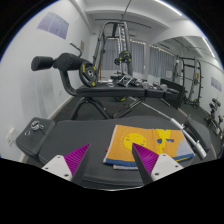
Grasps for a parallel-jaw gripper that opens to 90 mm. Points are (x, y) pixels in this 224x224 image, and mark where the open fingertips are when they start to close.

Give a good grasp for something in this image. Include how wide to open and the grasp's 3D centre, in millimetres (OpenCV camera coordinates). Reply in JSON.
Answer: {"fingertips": [[38, 130], [44, 125]], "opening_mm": 48, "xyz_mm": [-349, 81, 316]}

